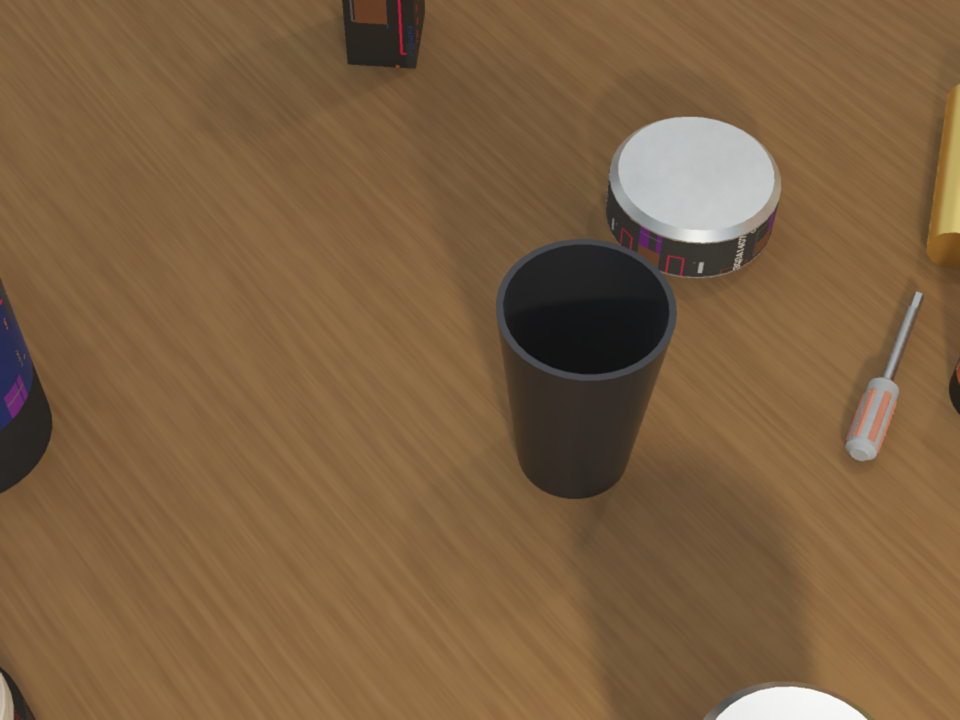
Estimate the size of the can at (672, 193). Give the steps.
True size ≈ 8.2 cm
Endpoints: (609, 180), (775, 214)
Size in the image = sqrt((775 - 609)^2 + (214 - 180)^2) = 169 px
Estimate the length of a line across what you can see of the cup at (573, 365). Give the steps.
True size ≈ 6.8 cm
Endpoints: (500, 340), (651, 393)
Size in the image = sqrt((651 - 500)^2 + (393 - 340)^2) = 160 px
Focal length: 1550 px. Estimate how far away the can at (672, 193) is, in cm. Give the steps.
Depth = focal length * true size / size in the image = 1550 * 8.2 / 169 = 75.2 cm
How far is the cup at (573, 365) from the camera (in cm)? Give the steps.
Depth = focal length * true size / size in the image = 1550 * 6.8 / 160 = 65.9 cm
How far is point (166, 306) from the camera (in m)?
0.76
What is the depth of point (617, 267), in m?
0.65
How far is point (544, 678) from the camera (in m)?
0.64
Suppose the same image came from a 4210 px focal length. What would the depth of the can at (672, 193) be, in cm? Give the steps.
Depth = focal length * true size / size in the image = 4210 * 8.2 / 169 = 204.3 cm
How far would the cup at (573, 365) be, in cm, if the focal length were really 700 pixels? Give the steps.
Depth = focal length * true size / size in the image = 700 * 6.8 / 160 = 29.8 cm
